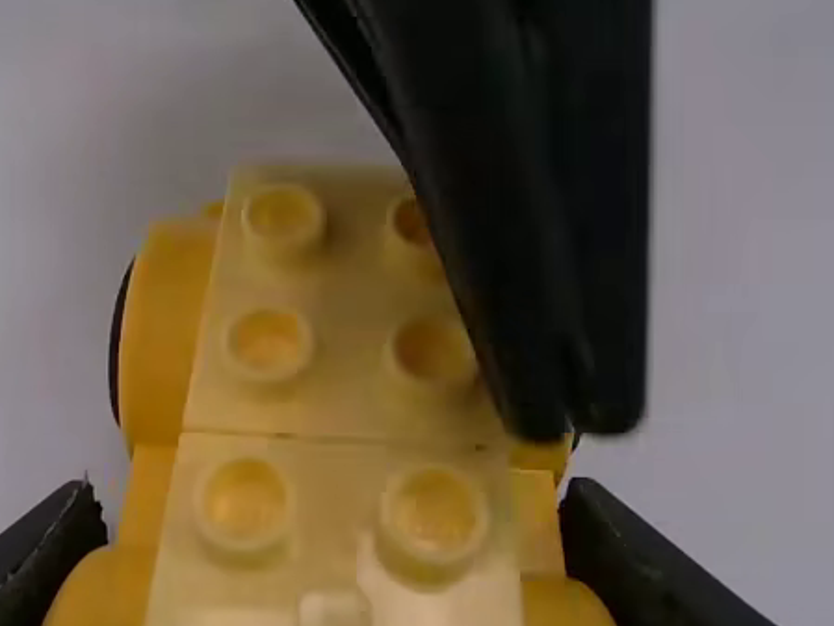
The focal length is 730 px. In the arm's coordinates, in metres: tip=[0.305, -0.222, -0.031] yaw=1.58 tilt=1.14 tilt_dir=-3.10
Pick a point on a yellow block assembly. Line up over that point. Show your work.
Yellow block assembly: at (335, 589)
Spot straight below the gripper: (316, 524)
Offset right in the image ≈ 0.004 m
Offset up in the image ≈ -0.016 m
Image right, in the arm's axes = (cos(yaw), sin(yaw)) = (cos(1.58), sin(1.58)) = (-0.009, 1.000)
Image up, in the arm's axes = (-sin(yaw), cos(yaw)) = (-1.000, -0.009)
Move = offset right · image right + offset up · image up = 0.004 · (-0.009, 1.000) + (-0.016) · (-1.000, -0.009) = (0.016, 0.004) m
Goal = tip + move = (0.305, -0.222) + (0.016, 0.004) = (0.321, -0.218) m
Length of the move = √(0.016² + 0.004²) = 0.016 m
Lined up before moving (within 0.02 m)? 0.016 < 0.02, so yes
